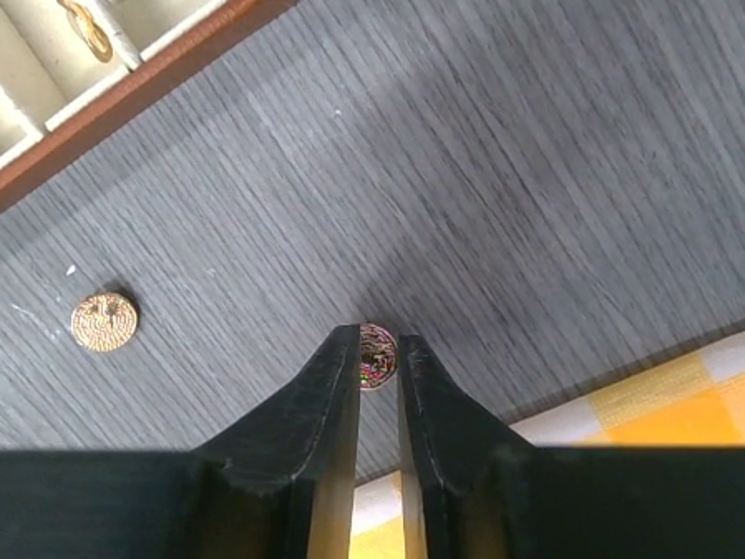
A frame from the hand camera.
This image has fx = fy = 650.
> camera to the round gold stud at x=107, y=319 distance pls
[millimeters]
157 millimeters.
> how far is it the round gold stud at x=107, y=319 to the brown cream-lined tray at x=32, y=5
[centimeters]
7.1 centimeters.
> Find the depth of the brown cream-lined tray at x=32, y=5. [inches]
5.3 inches.
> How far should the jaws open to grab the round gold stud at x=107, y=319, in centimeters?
1.5 centimeters.
